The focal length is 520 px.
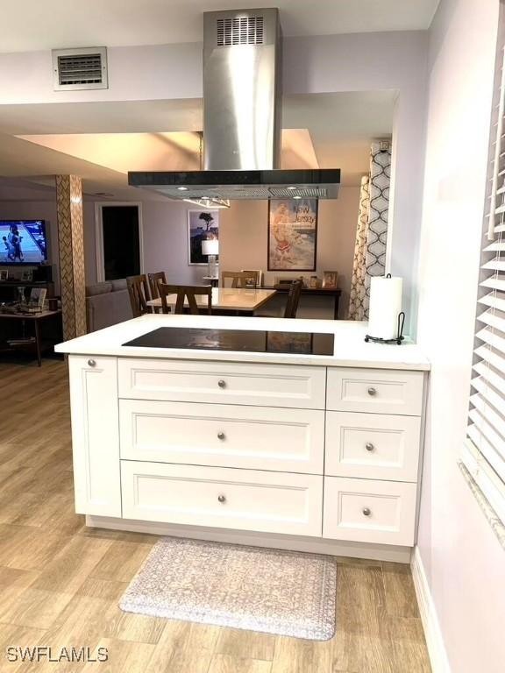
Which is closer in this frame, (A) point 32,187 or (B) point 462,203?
(B) point 462,203

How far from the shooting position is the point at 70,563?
83.6 inches

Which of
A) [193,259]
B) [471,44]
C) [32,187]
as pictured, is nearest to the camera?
[471,44]

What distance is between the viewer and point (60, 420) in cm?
375

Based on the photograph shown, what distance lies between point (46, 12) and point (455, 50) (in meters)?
1.69

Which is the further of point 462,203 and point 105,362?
point 105,362

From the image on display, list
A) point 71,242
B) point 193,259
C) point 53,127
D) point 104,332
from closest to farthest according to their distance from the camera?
point 104,332 → point 53,127 → point 71,242 → point 193,259

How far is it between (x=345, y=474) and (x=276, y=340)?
0.67 meters

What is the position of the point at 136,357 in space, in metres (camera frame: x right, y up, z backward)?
(-0.49, -0.09, -2.19)

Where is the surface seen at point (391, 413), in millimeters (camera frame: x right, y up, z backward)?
(543, -300, -2025)

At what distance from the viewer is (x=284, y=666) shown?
162cm

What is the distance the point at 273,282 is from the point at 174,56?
180 inches

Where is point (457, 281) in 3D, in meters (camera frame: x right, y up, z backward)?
(0.62, 0.17, -1.58)

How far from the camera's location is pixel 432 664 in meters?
1.62

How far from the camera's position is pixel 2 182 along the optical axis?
7.49m

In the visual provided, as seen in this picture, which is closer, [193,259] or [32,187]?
[32,187]

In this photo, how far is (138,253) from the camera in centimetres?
984

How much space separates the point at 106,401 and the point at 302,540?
1026 millimetres

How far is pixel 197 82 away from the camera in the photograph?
2547mm

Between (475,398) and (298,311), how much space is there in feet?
18.7

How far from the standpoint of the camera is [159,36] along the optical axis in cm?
245

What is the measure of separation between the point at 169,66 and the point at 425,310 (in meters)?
1.73

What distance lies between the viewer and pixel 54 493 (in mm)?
2689
